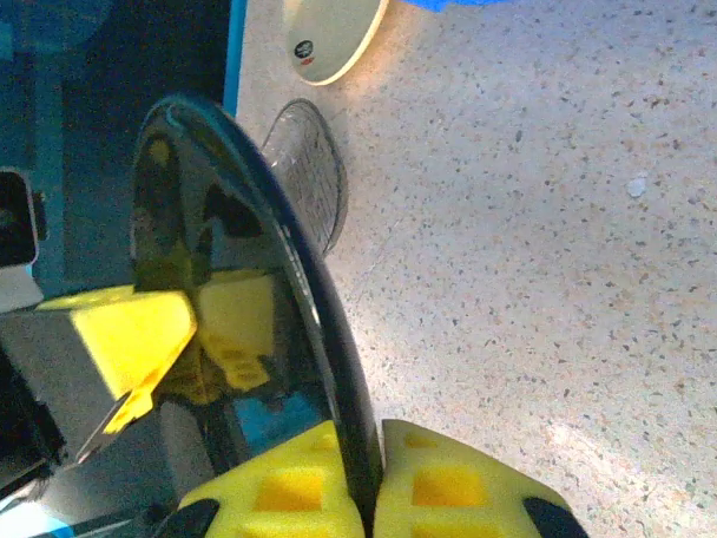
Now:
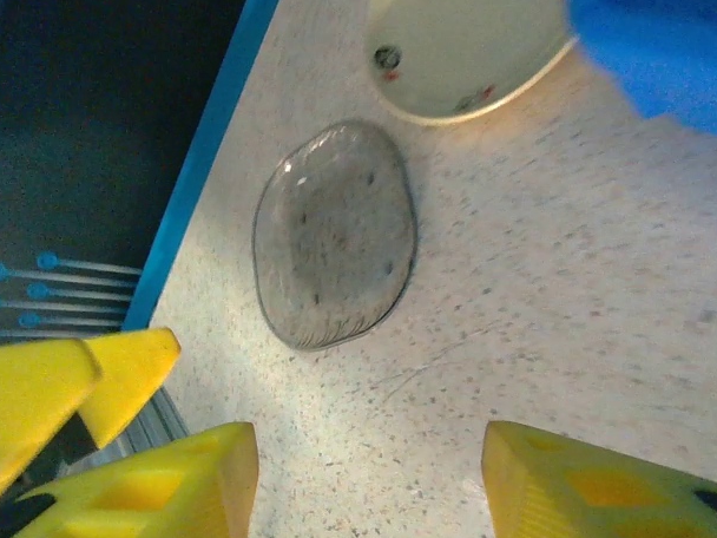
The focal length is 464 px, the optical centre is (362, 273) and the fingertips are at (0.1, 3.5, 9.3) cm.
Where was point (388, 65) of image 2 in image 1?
[305, 55]
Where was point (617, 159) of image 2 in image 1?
[445, 51]
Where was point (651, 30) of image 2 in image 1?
out of view
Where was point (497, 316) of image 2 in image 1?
[405, 205]
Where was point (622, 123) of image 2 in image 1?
[441, 23]
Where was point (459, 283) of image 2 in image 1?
[379, 192]
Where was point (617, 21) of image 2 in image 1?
out of view
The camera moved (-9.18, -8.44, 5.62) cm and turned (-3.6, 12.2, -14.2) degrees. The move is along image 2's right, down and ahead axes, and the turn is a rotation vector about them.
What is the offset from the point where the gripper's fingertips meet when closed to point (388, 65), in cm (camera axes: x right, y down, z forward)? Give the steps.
Same point in image 1: (305, 55)
Lens distortion: small
Corrected for the turn = (305, 55) rotated by (3.6, -12.2, 14.2) degrees = (262, -11)
Disparity in x = 262 - 388 = -126 px
Pixels from centre = 262 - 362 = -100 px
Depth = (focal length * move right - pixels from centre * move ahead) / disparity = (464 * (-9.18) - (-100) * 5.62) / (-126) = (-4259.52 - (-562)) / (-126) = -3697.52 / (-126) = 29.3 cm
Right of the camera = (x - centre x) * depth / focal length = (388 - 362) * 29.3 / 464 = 1.6 cm
Down from the camera = (y - centre y) * depth / focal length = (65 - 273) * 29.3 / 464 = -13.1 cm
From the fingertips = (right, down, depth) - fingertips = (1.6, -13.1, 29.3) - (0.1, 3.5, 9.3) = (1.5, -16.6, 20.0) cm
Between the fingers? no
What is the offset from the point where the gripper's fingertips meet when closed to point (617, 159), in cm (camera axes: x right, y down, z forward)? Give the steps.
Same point in image 1: (445, 51)
Lens distortion: small
Corrected for the turn = (445, 51) rotated by (3.6, -12.2, 14.2) degrees = (403, 36)
Disparity in x = 403 - 617 = -214 px
Pixels from centre = 403 - 362 = 41 px
Depth = (focal length * move right - pixels from centre * move ahead) / disparity = (464 * (-9.18) - 41 * 5.62) / (-214) = (-4259.52 - 230.42) / (-214) = -4489.94 / (-214) = 21.0 cm
Right of the camera ~ 11.7 cm
Down from the camera ~ -5.2 cm
From the fingertips = (right, down, depth) - fingertips = (11.7, -5.2, 21.0) - (0.1, 3.5, 9.3) = (11.6, -8.7, 11.7) cm
Between the fingers? no
